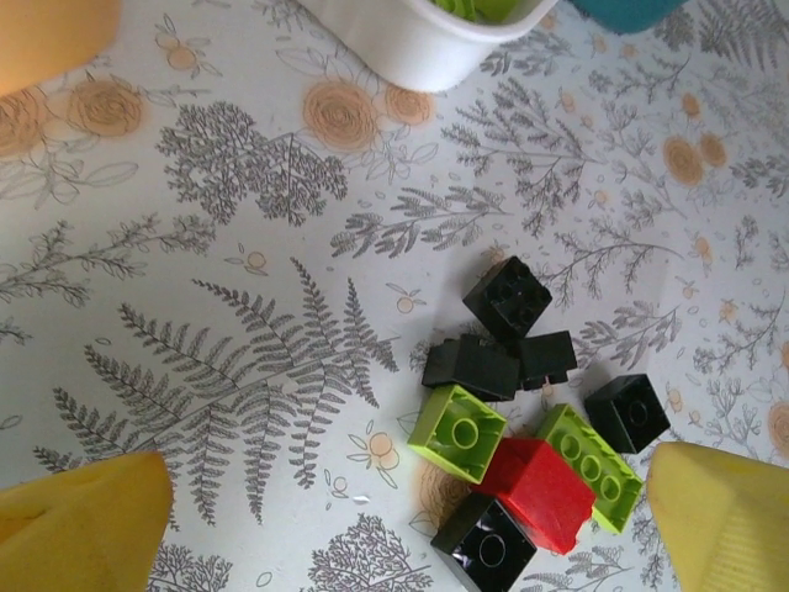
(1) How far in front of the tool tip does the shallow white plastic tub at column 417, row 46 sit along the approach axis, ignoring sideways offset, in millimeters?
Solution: Close to 182 mm.
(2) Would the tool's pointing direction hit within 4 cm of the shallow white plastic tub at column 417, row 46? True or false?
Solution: false
